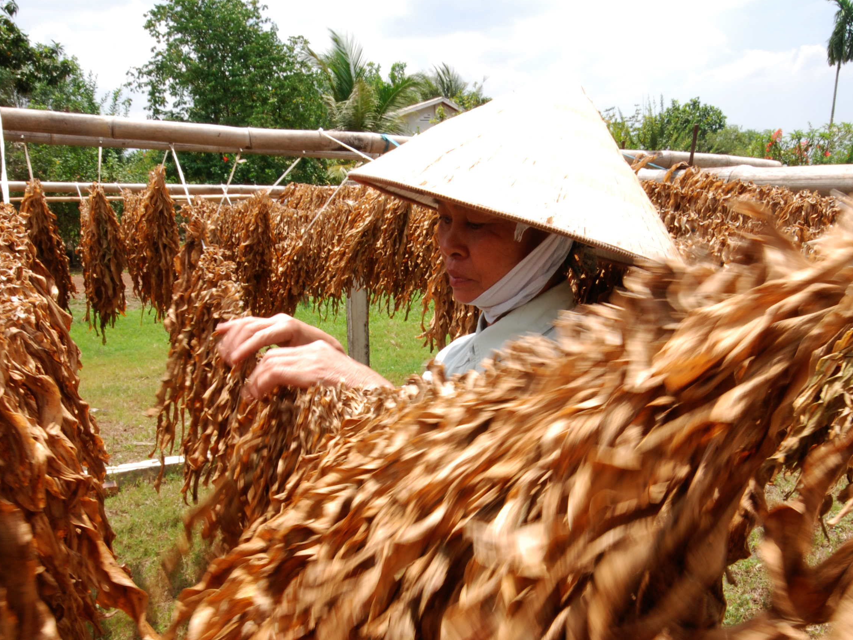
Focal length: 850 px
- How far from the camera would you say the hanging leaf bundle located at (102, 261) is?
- 2.95 m
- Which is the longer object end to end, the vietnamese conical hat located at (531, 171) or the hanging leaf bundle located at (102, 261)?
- the hanging leaf bundle
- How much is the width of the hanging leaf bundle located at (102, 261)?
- 0.15 m
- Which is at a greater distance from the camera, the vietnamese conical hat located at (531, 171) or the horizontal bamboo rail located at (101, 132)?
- the horizontal bamboo rail
